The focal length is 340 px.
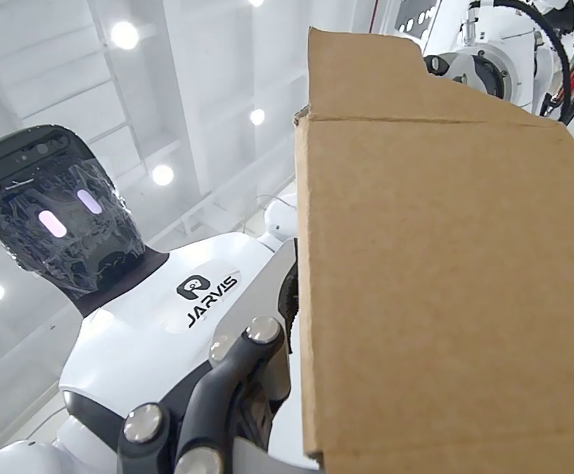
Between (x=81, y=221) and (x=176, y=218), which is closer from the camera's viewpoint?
(x=81, y=221)

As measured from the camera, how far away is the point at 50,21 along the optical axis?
361.6 cm

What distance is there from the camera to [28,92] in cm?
374.2

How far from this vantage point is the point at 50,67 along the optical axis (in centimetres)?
379.1

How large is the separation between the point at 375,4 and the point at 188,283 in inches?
303.23

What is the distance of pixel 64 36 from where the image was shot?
3.759 metres

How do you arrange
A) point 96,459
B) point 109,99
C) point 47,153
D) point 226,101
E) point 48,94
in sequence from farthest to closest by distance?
1. point 226,101
2. point 109,99
3. point 48,94
4. point 47,153
5. point 96,459

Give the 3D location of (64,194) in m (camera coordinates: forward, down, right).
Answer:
(0.455, -0.052, -0.277)

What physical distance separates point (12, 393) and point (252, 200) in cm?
405.2

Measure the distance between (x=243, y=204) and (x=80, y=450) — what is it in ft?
18.473

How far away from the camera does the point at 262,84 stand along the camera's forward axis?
532.9cm

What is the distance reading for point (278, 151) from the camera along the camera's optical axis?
611.8 cm

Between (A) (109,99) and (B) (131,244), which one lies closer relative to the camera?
(B) (131,244)

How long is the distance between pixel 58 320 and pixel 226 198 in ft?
8.837

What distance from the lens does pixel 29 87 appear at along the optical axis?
3725mm

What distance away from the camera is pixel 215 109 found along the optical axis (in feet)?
16.144

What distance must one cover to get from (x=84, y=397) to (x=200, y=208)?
201.61 inches

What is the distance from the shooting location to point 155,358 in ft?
1.128

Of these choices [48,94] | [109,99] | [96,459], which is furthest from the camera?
[109,99]

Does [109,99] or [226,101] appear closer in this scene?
[109,99]

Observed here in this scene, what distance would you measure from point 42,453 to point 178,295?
190 mm

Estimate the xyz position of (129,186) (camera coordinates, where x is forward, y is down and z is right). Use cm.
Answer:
(457.8, -61.8, -200.4)

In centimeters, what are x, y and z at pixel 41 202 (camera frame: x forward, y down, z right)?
(44.2, -4.1, -29.7)
